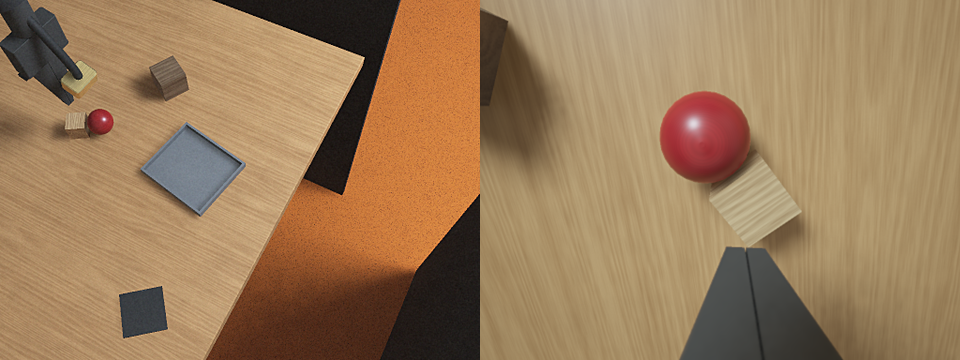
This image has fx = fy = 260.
distance camera to the ball at (704, 137):
0.115 m
depth to the cube at (752, 200):
0.136 m
the spot at pixel (940, 216) distance from viewpoint:
0.174 m
more distant of the spot at pixel (574, 72) / the spot at pixel (641, 305):
The spot at pixel (641, 305)
the spot at pixel (505, 183) observed depth:
0.171 m
